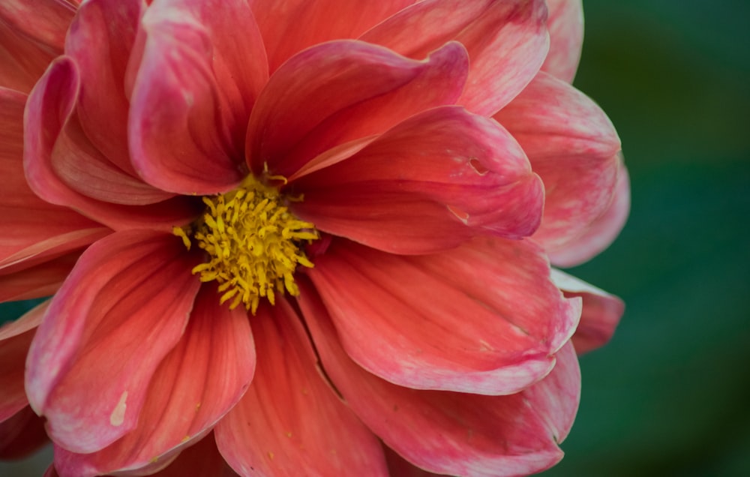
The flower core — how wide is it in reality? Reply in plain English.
Looks like 1.8 centimeters.

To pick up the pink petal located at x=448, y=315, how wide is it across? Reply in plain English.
Around 2.0 centimeters across.

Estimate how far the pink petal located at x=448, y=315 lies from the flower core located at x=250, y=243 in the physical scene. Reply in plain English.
Roughly 3.0 centimeters.

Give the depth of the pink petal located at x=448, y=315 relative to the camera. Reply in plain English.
The camera is 16.6 centimeters from the pink petal located at x=448, y=315.

